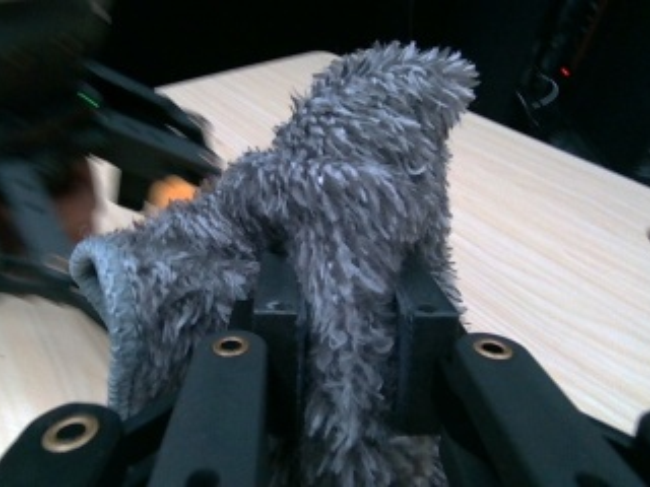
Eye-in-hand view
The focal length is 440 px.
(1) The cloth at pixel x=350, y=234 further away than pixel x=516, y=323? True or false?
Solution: false
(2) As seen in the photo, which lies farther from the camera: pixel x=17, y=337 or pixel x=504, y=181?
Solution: pixel x=504, y=181
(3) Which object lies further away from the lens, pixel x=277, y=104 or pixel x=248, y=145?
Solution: pixel x=277, y=104
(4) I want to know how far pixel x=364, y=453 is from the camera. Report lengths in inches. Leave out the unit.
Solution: 3.0
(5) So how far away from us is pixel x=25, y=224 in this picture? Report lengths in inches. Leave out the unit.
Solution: 5.4
